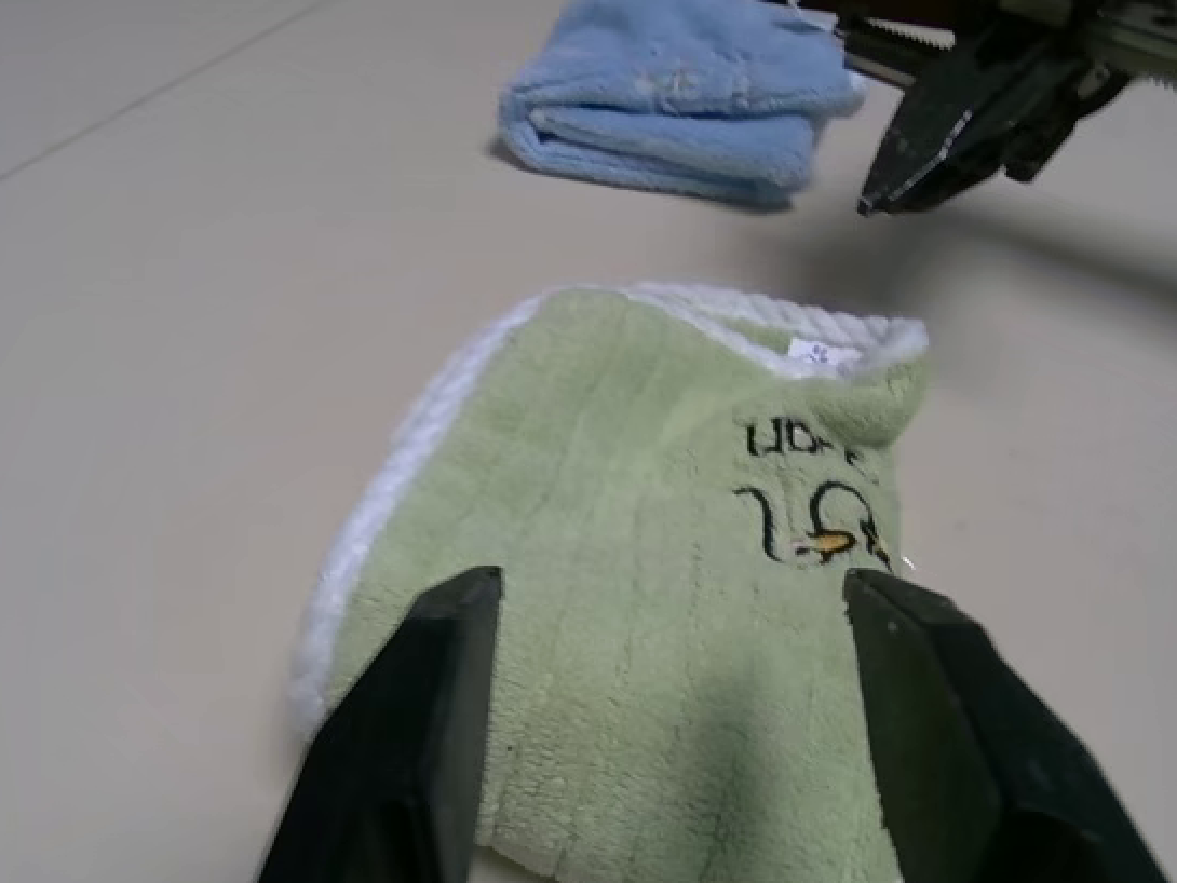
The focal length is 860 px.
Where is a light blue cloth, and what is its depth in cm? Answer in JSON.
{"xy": [692, 89], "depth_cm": 37.6}
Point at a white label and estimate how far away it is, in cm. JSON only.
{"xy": [813, 350], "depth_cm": 24.8}
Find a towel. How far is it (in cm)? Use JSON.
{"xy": [664, 452], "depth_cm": 22.4}
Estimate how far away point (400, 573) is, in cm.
17.7
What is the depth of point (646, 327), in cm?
24.2
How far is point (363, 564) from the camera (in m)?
0.175
